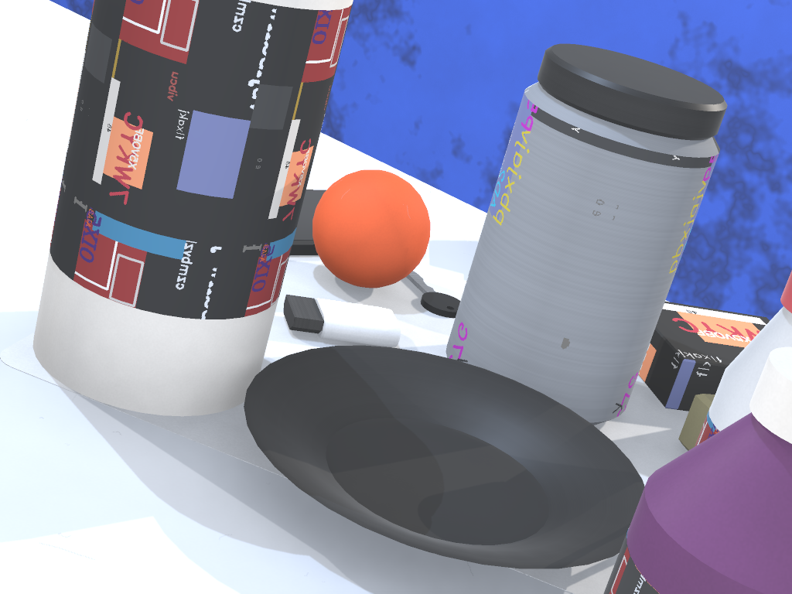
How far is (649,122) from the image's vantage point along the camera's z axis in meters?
0.527

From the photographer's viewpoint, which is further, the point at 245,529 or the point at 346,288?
the point at 346,288

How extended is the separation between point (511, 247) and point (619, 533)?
13.6 cm

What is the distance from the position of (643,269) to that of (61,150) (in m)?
0.339

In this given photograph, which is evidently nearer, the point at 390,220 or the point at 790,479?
the point at 790,479

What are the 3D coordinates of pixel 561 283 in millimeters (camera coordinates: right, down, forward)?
(66, -5, 550)

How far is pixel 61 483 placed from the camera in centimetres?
44.5

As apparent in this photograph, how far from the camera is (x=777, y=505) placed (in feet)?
1.007

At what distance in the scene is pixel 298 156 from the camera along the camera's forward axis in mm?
485

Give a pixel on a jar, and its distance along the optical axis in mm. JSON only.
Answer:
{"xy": [588, 226], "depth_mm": 540}

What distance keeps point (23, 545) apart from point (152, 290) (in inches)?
4.24

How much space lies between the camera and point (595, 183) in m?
0.534

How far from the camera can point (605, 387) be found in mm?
572

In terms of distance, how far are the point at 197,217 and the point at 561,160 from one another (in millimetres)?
151

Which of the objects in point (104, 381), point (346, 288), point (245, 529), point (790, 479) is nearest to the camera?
point (790, 479)

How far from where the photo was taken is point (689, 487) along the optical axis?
0.320 meters

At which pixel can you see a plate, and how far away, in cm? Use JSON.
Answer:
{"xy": [444, 456], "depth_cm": 52.0}

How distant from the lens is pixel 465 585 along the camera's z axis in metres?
0.451

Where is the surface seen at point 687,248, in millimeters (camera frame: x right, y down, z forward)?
(233, -39, 1098)
